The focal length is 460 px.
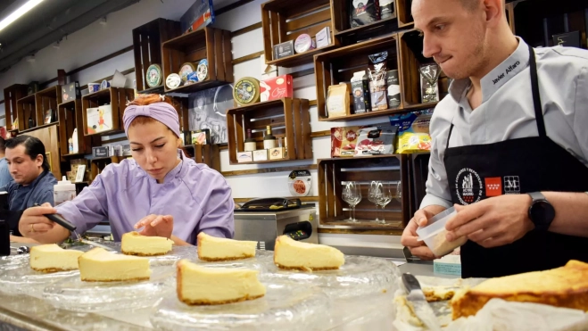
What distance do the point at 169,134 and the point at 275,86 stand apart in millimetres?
1899

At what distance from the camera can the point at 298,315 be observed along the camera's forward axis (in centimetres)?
73

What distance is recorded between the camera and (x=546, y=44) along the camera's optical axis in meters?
2.55

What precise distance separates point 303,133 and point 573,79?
2.62 metres

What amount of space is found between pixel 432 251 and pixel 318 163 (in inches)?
94.6

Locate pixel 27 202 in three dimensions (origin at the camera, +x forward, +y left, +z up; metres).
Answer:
(3.93, 2.27, -0.32)

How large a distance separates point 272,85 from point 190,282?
10.4 feet

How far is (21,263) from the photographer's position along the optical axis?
1.41m

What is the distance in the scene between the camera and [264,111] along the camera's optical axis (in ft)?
13.4

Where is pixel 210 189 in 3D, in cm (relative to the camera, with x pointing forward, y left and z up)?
(213, 39, -11)

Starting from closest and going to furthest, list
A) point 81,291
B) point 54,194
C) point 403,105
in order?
point 81,291, point 54,194, point 403,105

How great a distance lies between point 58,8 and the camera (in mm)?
5801

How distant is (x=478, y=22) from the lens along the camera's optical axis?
139 cm

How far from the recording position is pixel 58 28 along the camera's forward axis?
222 inches

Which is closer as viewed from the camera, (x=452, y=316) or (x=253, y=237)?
(x=452, y=316)

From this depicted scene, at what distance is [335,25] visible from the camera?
10.9 ft

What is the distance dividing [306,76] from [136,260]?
299 cm

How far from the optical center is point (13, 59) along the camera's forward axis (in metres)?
6.88

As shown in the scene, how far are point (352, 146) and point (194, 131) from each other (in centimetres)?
179

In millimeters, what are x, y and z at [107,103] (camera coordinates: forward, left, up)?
(5910, 2393, 801)

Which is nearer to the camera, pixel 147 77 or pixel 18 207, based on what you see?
pixel 18 207

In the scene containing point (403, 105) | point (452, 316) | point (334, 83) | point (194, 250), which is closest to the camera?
point (452, 316)

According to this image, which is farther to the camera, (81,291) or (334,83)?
(334,83)
